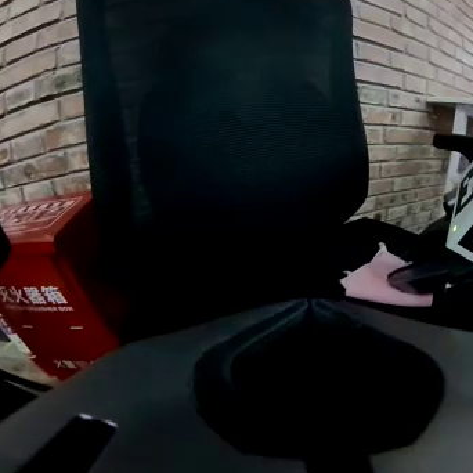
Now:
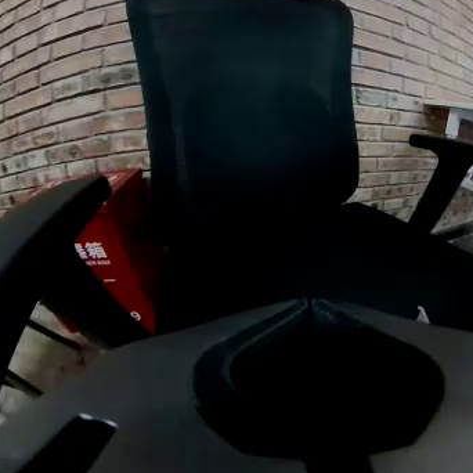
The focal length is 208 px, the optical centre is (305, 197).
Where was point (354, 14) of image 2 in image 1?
[352, 1]
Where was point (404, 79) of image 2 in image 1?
[405, 74]
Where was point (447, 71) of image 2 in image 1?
[447, 66]
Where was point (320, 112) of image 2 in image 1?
[320, 110]
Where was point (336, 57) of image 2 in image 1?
[335, 45]
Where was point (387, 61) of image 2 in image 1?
[387, 54]
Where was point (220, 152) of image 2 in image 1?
[191, 167]
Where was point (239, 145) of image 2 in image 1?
[217, 156]
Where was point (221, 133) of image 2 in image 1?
[192, 140]
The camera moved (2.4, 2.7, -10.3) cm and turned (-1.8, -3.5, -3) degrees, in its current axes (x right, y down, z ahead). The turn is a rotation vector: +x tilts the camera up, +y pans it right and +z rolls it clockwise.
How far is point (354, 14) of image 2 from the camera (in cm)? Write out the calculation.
Match in image 1: (352, 1)
Lens distortion: too large to triangulate
Depth ≈ 52.4 cm
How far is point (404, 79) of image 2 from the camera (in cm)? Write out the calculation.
Match in image 1: (405, 74)
Lens distortion: too large to triangulate
Depth ≈ 66.0 cm
